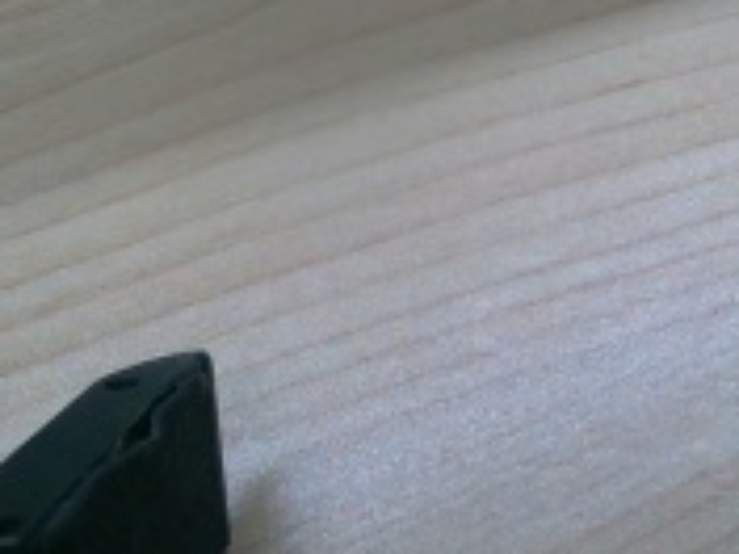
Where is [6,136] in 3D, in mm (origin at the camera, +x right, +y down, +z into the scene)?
(-52, -20, 142)

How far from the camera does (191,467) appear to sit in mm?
84

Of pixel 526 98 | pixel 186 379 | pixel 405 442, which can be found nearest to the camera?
pixel 186 379

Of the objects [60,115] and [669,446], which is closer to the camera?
[669,446]

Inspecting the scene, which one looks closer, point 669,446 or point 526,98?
point 669,446

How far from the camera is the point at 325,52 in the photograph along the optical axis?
14.5 cm

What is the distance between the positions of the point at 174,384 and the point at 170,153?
0.198ft

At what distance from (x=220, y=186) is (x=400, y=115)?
2.8 cm

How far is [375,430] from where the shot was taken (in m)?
0.11

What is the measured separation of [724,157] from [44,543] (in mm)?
103

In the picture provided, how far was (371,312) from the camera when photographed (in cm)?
11.9

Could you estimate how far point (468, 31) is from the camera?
0.14 metres

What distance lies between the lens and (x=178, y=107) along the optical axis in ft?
0.47

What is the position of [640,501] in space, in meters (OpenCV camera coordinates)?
(0.031, 0.026, 0.101)

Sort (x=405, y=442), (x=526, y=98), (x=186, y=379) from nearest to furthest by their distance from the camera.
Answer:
(x=186, y=379) → (x=405, y=442) → (x=526, y=98)

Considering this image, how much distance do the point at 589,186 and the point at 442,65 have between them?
0.103 feet

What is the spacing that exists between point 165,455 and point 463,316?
4.9 centimetres

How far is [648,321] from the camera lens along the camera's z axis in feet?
0.37

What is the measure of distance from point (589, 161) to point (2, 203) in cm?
8.3

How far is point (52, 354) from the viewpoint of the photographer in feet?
0.40

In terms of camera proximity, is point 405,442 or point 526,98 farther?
point 526,98

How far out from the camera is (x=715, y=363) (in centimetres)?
10.9

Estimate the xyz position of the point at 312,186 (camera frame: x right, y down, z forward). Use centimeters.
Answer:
(-0.7, -1.2, 13.1)
